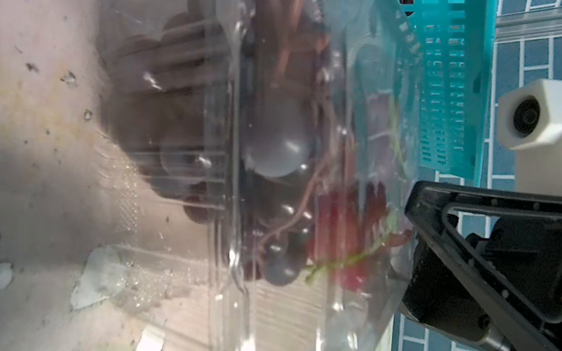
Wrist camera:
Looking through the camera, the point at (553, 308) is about 160 millimetres away.
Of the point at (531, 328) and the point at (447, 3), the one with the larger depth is the point at (447, 3).
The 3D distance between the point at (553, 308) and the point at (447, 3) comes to 160 millimetres.
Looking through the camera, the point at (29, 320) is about 97 millimetres away.
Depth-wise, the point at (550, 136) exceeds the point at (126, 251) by 82 millimetres.
